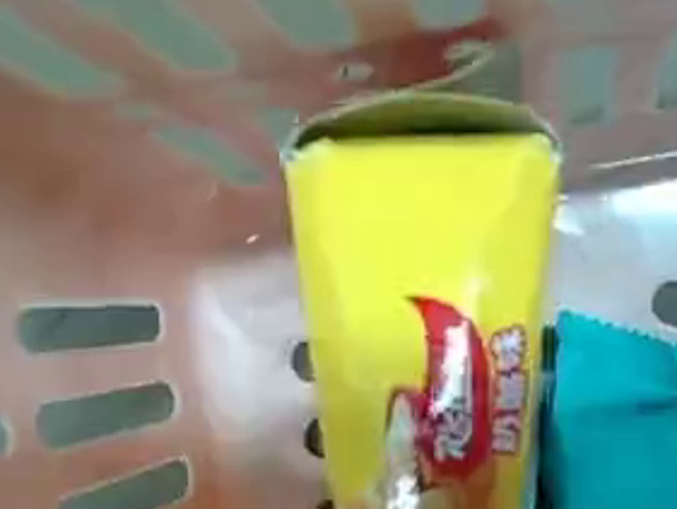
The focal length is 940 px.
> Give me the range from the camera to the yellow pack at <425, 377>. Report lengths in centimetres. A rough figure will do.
It's about 11 centimetres away.
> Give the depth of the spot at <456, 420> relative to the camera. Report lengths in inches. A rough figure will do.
Somewhere near 4 inches.
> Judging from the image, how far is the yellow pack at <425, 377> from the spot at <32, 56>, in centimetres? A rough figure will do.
The distance is about 6 centimetres.
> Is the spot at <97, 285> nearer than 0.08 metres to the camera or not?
No.
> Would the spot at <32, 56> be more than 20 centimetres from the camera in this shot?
No.
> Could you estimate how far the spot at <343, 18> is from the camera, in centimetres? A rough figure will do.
Somewhere near 12 centimetres.
